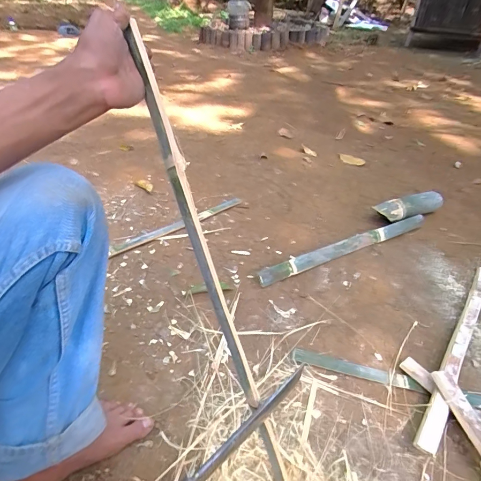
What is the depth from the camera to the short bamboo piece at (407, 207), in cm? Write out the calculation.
Edges: (377, 213), (442, 197)
Real size parallel to the image plane ≈ 24.0 cm
Apparent size = √((442 − 377)² + (213 − 197)²) = 67 px
Focal length ≈ 340 px
Distance from the camera = focal length × real size ÷ apparent size = 340 × 24.0 ÷ 67 = 121.8 cm
